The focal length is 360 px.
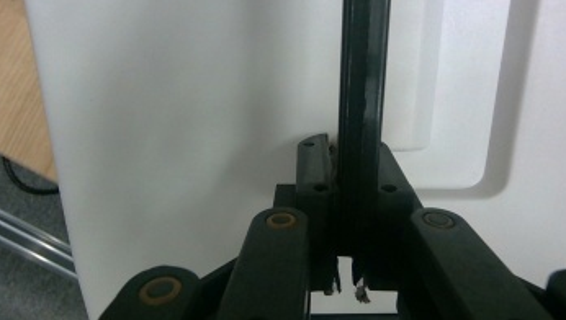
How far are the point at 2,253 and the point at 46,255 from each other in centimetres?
12.0

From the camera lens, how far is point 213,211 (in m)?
0.171

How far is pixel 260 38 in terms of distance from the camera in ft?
0.468

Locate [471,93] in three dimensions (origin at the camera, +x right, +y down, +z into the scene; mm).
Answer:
(86, -30, 156)

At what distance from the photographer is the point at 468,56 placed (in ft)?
0.492

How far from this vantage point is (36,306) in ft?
3.400

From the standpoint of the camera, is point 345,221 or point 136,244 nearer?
point 345,221

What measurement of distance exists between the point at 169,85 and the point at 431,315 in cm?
13.1

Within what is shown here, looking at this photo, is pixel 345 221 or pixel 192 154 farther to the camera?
pixel 192 154

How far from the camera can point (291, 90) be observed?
0.493 ft

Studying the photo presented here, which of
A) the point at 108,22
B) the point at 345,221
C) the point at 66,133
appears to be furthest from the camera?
the point at 66,133

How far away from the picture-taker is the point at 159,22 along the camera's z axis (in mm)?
142

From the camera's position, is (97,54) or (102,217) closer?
(97,54)

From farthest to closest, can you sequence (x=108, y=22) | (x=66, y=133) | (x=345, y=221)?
(x=66, y=133) → (x=108, y=22) → (x=345, y=221)

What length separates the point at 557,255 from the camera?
0.548 ft

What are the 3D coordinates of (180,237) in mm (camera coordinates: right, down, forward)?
(-49, 37, 175)

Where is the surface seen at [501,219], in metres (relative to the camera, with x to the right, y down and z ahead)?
(0.105, 0.029, 0.164)

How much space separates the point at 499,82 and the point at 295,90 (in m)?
0.093

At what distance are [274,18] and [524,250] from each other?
161 millimetres

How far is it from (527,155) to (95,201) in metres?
0.203

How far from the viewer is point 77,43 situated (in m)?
0.146

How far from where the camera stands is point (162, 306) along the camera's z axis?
56 millimetres

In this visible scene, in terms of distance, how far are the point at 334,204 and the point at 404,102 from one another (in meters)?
0.093
